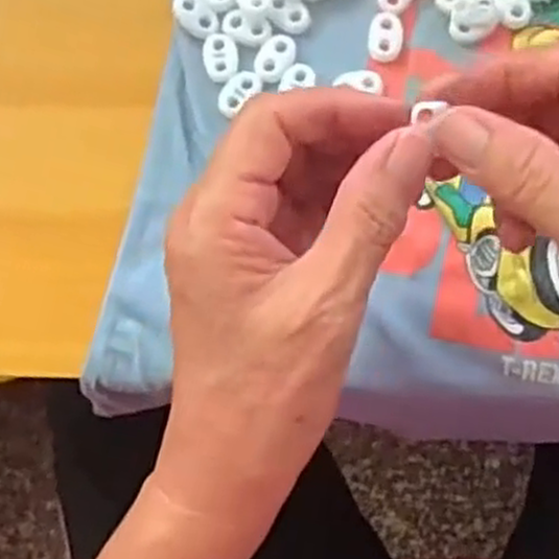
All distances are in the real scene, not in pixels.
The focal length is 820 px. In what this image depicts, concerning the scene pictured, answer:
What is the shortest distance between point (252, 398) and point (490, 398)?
139 millimetres

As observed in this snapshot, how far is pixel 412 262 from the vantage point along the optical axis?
1.135 ft

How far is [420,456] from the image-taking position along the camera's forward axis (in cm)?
85.2

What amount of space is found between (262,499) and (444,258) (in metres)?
0.142

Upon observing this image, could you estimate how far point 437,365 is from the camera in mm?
339

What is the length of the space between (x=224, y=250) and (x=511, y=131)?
0.303 feet

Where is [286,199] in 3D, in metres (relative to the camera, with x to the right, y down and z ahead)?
(0.003, -0.028, 0.288)

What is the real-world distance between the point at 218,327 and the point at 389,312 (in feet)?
0.399

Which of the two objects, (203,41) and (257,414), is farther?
(203,41)

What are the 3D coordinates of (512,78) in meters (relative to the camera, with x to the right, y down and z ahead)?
(0.071, -0.061, 0.239)

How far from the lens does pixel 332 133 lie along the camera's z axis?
0.251 metres

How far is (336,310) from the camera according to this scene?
0.770 ft

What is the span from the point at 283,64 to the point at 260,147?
0.128 meters

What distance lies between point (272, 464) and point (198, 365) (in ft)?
0.119

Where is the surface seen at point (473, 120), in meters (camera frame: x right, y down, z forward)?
(0.059, -0.048, 0.241)

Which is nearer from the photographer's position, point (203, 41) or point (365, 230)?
point (365, 230)

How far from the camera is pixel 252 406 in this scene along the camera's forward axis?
0.241 metres

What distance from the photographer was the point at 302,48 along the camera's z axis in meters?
0.365

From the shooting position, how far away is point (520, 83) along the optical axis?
9.42 inches

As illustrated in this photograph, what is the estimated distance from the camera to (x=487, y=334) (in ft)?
1.099
